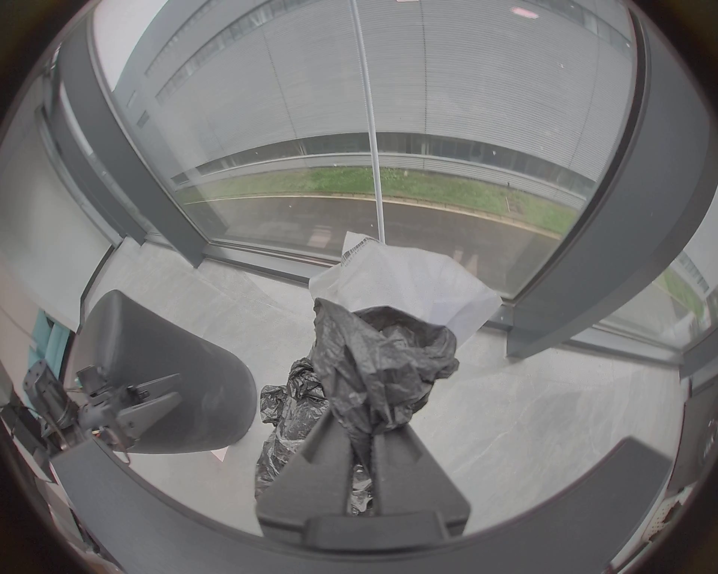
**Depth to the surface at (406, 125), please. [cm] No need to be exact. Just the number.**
26

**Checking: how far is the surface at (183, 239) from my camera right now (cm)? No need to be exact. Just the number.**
76

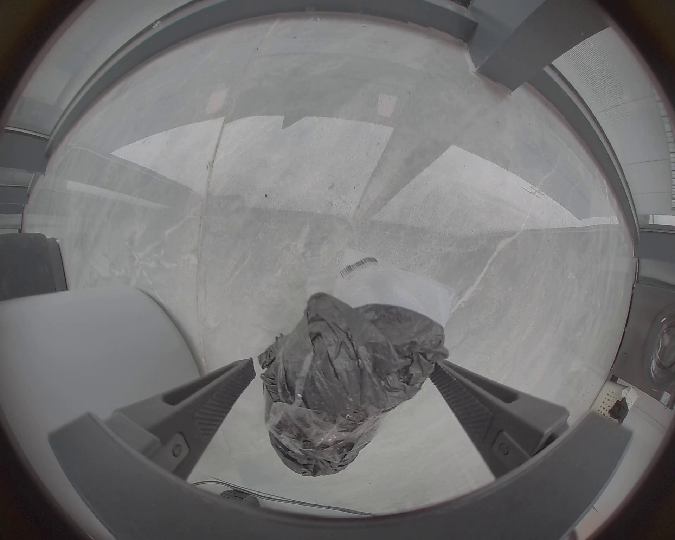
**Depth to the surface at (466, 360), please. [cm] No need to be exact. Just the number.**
15

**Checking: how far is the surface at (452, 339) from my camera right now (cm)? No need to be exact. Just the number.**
15

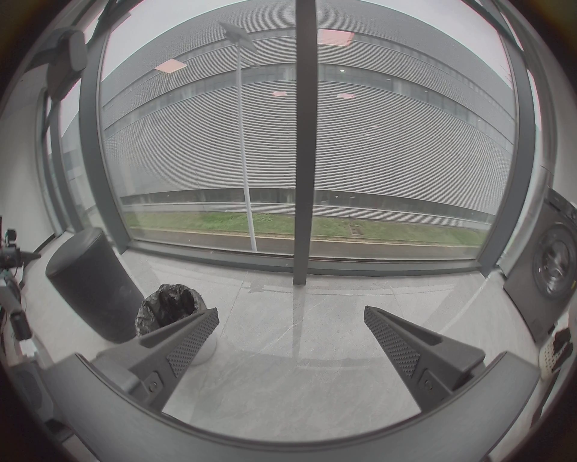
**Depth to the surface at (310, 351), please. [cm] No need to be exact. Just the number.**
49

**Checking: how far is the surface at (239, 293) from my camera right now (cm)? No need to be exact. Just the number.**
72

